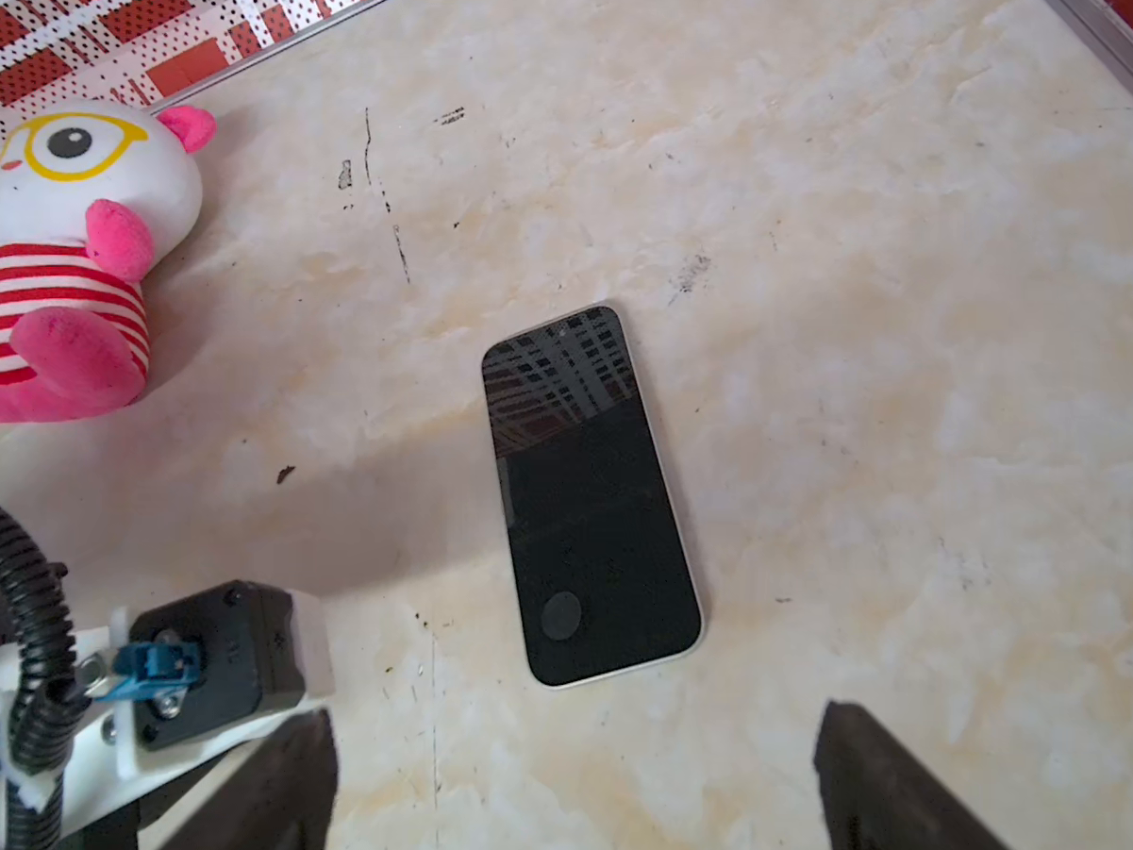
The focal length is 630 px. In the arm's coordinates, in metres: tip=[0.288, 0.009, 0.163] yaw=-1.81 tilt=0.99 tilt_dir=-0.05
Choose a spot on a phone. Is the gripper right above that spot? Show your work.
Phone: pixel (607, 600)
Where the gripper would land: (688, 773)
Error right in the picture ≈ -0.027 m
Error up in the picture ≈ 0.056 m
Picture right, in the arm's axes = (cos(yaw), sin(yaw)) = (cos(-1.81), sin(-1.81)) = (-0.237, -0.972)
Picture up, in the arm's axes = (-sin(yaw), cos(yaw)) = (0.972, -0.237)
Move = error right * picture right + error up * picture up = -0.027 * (-0.237, -0.972) + 0.056 * (0.972, -0.237) = (0.061, 0.013) m
Goal = tip + move = (0.288, 0.009) + (0.061, 0.013) = (0.349, 0.022) m
Length of the move = sqrt(0.061^2 + 0.013^2) = 0.062 m
Lined up (within 0.02 m)? 0.062 >= 0.02, so no
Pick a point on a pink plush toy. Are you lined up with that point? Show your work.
Pink plush toy: pixel (91, 191)
Where the gripper would land: (688, 773)
Error right in the picture ≈ -0.295 m
Error up in the picture ≈ 0.259 m
Picture right, in the arm's axes = (cos(yaw), sin(yaw)) = (cos(-1.81), sin(-1.81)) = (-0.237, -0.972)
Picture up, in the arm's axes = (-sin(yaw), cos(yaw)) = (0.972, -0.237)
Move = error right * picture right + error up * picture up = -0.295 * (-0.237, -0.972) + 0.259 * (0.972, -0.237) = (0.322, 0.225) m
Goal = tip + move = (0.288, 0.009) + (0.322, 0.225) = (0.610, 0.234) m
Length of the move = sqrt(0.322^2 + 0.225^2) = 0.393 m
Lined up (within 0.02 m)? 0.393 >= 0.02, so no
